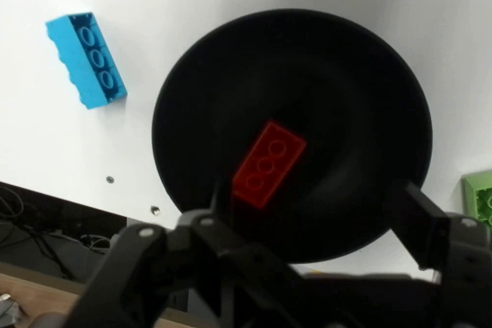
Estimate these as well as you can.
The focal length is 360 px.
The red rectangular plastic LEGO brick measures 3.2cm across.
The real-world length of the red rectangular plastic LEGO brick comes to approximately 6.4cm.
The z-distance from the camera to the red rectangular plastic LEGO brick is 26.0cm.
